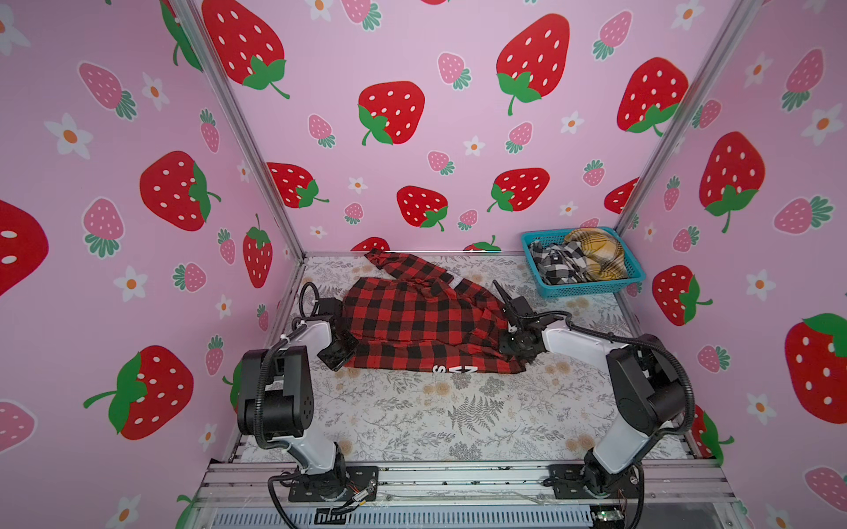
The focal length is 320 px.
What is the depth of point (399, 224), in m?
1.172
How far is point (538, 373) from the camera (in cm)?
93.1
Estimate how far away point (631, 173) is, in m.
1.024
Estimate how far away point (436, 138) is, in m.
0.936
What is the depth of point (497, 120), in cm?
89.8
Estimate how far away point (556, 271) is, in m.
1.055
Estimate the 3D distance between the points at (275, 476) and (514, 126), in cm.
103.3
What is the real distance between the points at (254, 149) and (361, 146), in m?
0.302
